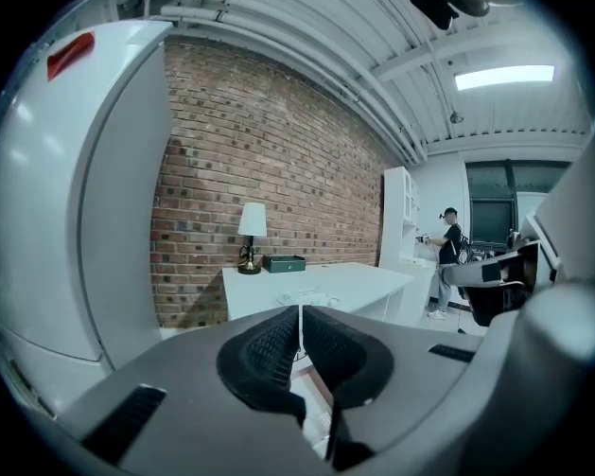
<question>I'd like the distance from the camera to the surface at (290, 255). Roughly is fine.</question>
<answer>Approx. 109 centimeters</answer>
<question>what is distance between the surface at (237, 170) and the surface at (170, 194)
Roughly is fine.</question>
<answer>Approx. 43 centimeters</answer>
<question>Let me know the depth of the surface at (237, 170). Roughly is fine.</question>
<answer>Approx. 83 centimeters</answer>
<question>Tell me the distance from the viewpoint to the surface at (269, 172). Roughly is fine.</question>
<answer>Approx. 94 centimeters</answer>
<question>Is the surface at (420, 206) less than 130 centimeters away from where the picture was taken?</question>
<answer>No</answer>
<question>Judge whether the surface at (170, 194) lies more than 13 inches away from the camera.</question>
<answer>Yes</answer>
